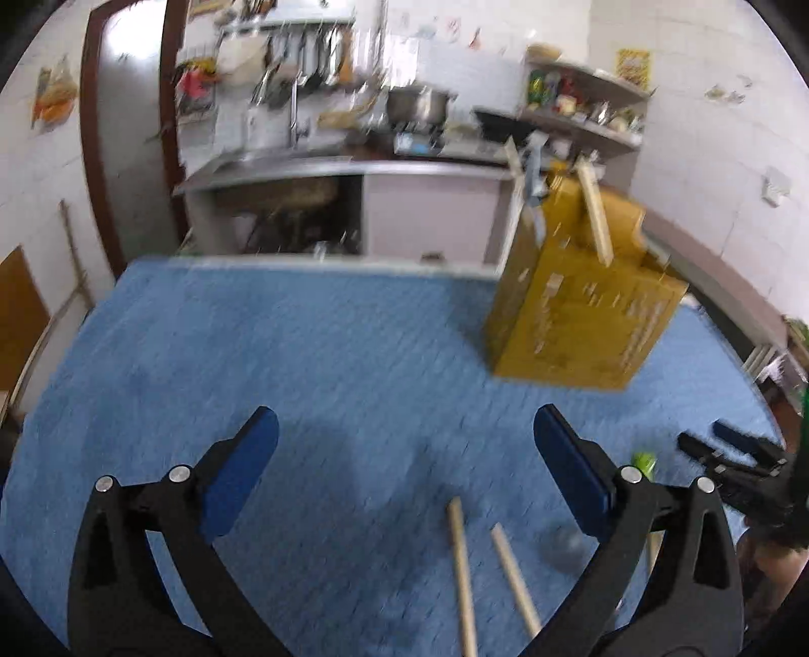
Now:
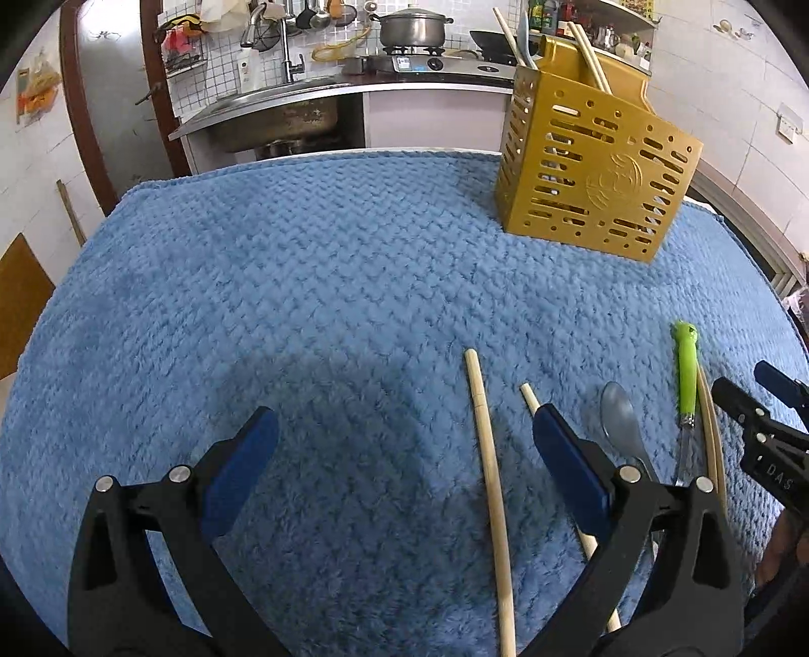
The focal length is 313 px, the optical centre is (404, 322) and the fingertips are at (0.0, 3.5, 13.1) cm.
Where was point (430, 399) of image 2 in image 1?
[414, 539]
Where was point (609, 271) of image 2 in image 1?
[582, 409]
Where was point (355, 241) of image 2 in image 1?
[354, 384]
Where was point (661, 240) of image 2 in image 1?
[637, 368]
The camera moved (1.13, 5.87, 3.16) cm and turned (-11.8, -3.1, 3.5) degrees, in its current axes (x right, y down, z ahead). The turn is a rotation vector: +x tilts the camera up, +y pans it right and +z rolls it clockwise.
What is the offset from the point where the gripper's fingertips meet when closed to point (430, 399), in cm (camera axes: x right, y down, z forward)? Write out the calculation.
Match in image 1: (414, 539)
Lens distortion: too large to triangulate
Depth by eye ≈ 14.3 cm
Right of the camera = (x - centre x) * depth / focal length = (430 - 404) * 14.3 / 313 = 1.2 cm
Down from the camera = (y - centre y) * depth / focal length = (399 - 322) * 14.3 / 313 = 3.5 cm
From the fingertips = (right, down, depth) - fingertips = (1.2, 3.5, 14.3) - (0.0, 3.5, 13.1) = (1.2, 0.0, 1.2) cm
Is that point where the fingertips would close? maybe
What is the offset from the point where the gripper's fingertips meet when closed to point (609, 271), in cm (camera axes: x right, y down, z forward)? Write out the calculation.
Match in image 1: (582, 409)
Lens distortion: too large to triangulate
Depth by eye ≈ 20.8 cm
Right of the camera ≈ 16.4 cm
Down from the camera ≈ -4.1 cm
From the fingertips = (right, down, depth) - fingertips = (16.4, -4.1, 20.8) - (0.0, 3.5, 13.1) = (16.4, -7.6, 7.7) cm
Is that point where the fingertips would close? no
